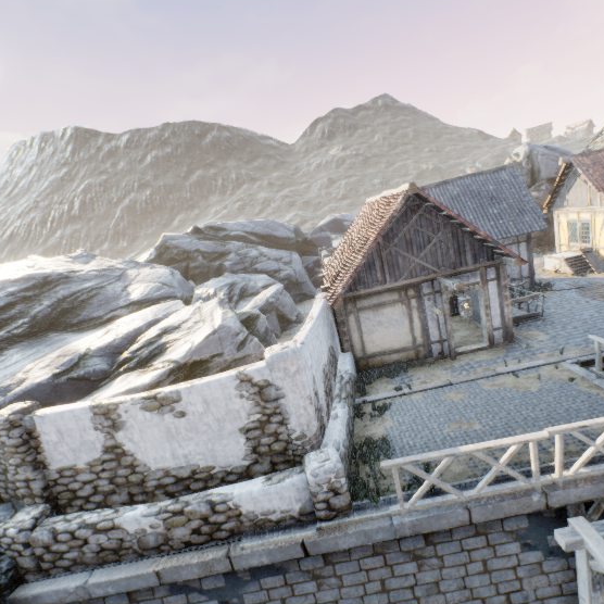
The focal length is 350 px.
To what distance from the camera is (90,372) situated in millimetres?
12012

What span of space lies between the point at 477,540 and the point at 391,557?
1.68 meters

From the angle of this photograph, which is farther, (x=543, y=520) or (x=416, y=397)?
(x=416, y=397)

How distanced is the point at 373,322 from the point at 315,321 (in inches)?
114

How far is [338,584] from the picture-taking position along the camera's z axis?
22.4ft

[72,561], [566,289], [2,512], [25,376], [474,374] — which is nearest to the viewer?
[72,561]

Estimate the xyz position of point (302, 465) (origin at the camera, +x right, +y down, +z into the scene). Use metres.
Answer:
(0.02, 3.33, 7.09)

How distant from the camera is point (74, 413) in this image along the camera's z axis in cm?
750

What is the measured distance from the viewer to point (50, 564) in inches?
283

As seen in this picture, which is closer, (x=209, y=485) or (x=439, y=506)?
(x=439, y=506)

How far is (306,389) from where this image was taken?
24.1 ft

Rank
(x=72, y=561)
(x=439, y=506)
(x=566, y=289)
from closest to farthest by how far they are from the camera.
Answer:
1. (x=439, y=506)
2. (x=72, y=561)
3. (x=566, y=289)

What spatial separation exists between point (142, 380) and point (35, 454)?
306cm

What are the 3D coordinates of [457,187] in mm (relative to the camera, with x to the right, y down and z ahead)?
(7760, -5695, 17004)

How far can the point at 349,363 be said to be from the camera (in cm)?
1132

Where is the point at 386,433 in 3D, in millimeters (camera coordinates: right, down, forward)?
(2186, 3410, 8929)

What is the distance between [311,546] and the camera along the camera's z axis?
6564 mm

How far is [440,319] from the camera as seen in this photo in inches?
466

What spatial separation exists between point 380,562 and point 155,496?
16.4 ft

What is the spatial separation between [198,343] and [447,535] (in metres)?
8.38

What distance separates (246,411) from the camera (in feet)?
24.2

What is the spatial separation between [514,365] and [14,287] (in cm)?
2161
